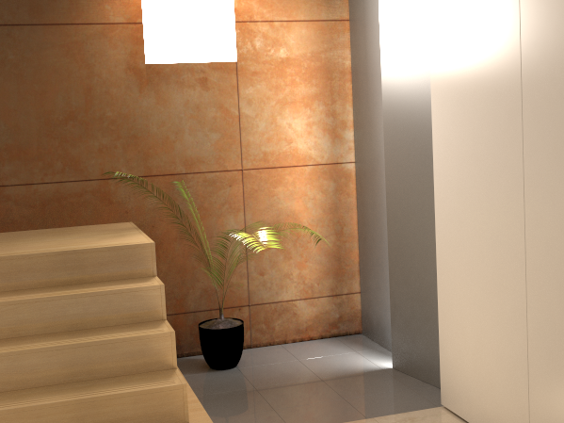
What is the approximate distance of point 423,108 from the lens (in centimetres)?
457

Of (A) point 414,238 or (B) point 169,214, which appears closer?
(A) point 414,238

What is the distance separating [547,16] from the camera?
125 inches

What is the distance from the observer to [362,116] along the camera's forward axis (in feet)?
18.3

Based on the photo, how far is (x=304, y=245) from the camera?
572cm

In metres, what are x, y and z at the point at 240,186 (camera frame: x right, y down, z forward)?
(-0.28, -0.17, 5.55)

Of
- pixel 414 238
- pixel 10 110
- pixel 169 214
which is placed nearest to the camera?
pixel 414 238

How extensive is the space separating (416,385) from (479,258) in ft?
4.01

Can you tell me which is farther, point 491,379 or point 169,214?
point 169,214

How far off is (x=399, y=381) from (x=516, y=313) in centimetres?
144

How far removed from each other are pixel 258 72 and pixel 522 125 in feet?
8.09

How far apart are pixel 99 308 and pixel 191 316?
147 centimetres

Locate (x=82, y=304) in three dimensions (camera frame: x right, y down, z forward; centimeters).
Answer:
(-97, 45, 409)

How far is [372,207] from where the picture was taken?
5.54 m

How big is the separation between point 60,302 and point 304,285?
2.09 m

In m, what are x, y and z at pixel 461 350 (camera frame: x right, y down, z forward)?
(0.87, 0.67, 4.06)

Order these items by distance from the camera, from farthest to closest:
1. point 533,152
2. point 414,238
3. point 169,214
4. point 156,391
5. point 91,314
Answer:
point 169,214 → point 414,238 → point 91,314 → point 156,391 → point 533,152

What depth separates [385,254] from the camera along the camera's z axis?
5.40 meters

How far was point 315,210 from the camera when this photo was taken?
18.8 ft

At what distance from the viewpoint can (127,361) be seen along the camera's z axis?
393 cm

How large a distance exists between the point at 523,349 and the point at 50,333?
7.22 ft

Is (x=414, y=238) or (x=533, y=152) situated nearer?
(x=533, y=152)

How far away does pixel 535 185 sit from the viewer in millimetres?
3349
